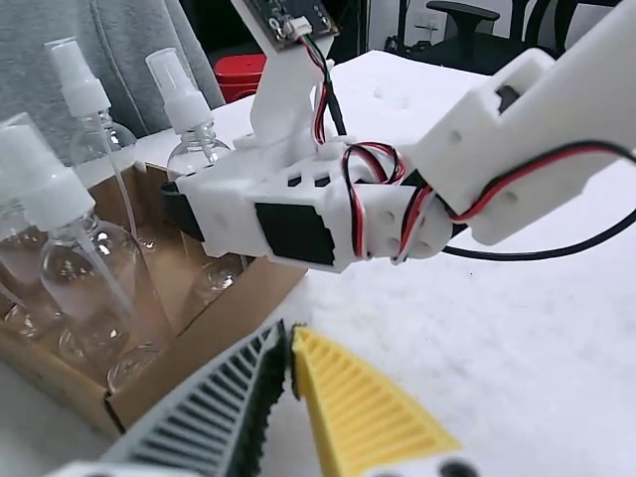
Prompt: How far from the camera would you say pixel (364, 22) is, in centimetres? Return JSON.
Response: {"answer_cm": 177.1}

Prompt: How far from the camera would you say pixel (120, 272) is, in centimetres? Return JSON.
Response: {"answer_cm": 19.7}

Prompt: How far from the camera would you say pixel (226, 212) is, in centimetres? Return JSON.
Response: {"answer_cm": 17.9}

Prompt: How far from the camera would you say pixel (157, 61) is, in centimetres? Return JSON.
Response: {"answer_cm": 22.5}

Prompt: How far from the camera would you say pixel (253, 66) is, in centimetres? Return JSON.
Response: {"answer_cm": 145.4}

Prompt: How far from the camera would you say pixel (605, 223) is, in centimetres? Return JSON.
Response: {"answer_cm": 33.4}

